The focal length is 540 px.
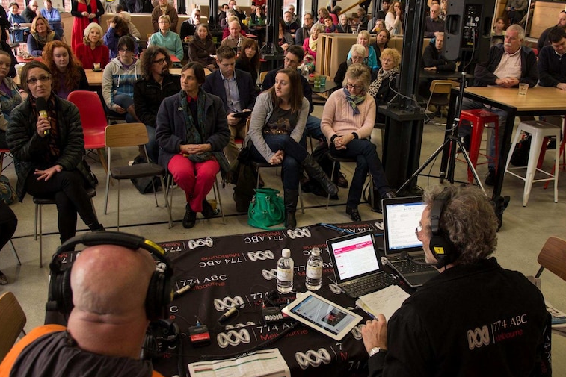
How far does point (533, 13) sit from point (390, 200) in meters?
12.7

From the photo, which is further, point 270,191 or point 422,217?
point 270,191

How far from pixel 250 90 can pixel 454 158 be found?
2013 mm

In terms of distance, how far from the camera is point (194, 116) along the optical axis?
4.24 meters

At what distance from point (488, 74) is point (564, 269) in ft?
12.9

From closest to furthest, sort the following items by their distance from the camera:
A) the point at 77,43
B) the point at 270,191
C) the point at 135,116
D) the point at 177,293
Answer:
the point at 177,293 < the point at 270,191 < the point at 135,116 < the point at 77,43

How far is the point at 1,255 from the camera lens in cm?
375

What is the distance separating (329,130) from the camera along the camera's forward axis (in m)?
4.57

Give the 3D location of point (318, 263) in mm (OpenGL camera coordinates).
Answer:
(152, -319, -2261)

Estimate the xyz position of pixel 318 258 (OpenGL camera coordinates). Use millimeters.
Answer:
(157, -307, -2337)

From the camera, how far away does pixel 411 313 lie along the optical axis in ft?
5.15

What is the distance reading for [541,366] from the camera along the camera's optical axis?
1829mm

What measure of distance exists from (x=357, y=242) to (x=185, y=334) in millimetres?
865

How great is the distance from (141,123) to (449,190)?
3.29 m

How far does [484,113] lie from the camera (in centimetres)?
527

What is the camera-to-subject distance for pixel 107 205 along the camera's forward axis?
4555 mm

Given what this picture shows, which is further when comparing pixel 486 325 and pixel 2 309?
pixel 2 309

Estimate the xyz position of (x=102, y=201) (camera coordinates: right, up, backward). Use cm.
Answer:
(-157, -12, -466)

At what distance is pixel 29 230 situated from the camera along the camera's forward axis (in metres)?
4.12

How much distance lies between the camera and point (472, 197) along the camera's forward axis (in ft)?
5.67

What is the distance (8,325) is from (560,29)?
19.8 feet

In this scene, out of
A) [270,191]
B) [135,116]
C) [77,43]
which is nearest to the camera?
[270,191]

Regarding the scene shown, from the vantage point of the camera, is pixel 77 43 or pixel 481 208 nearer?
pixel 481 208
